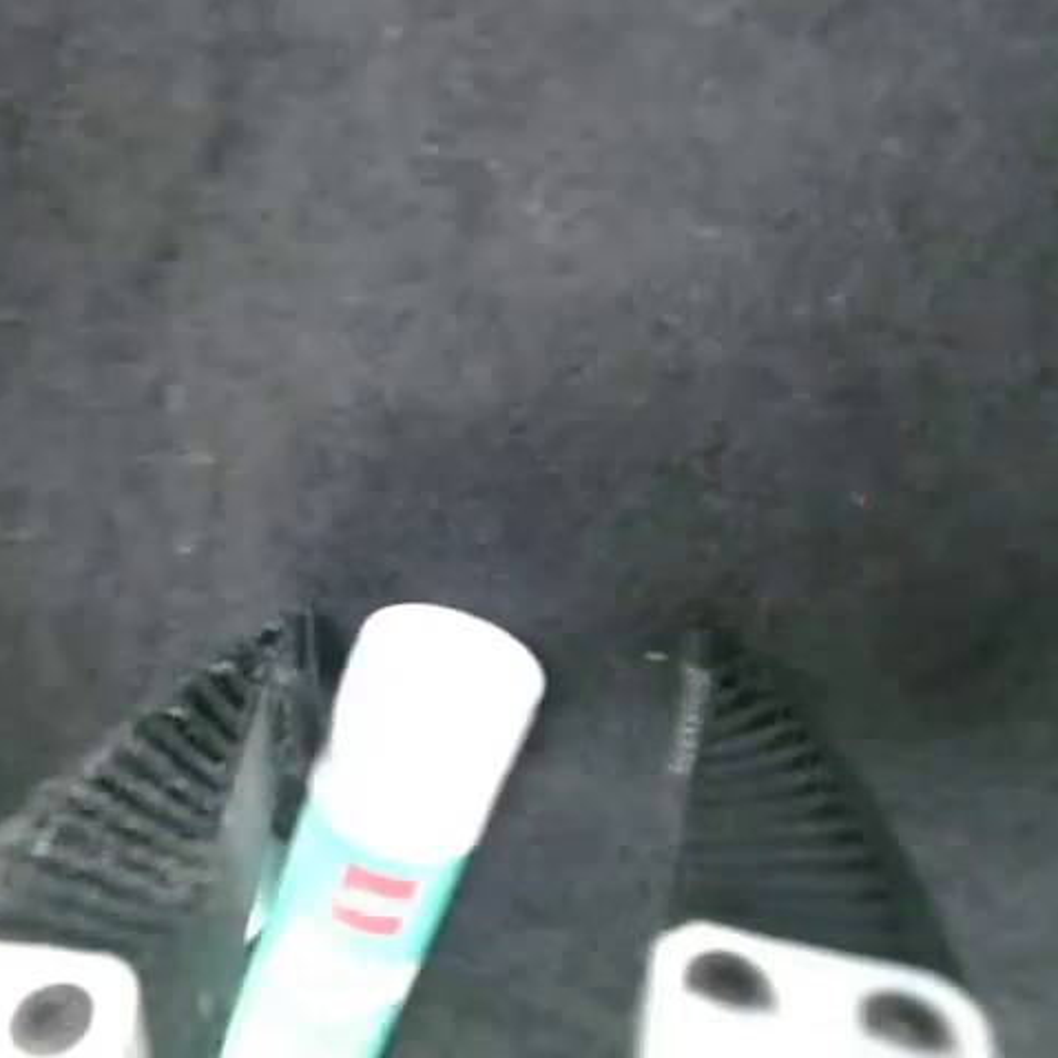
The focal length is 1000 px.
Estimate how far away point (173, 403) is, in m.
0.111
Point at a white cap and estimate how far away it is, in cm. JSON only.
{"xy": [439, 691], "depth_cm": 11.5}
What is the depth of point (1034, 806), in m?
0.123
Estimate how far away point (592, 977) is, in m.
0.141
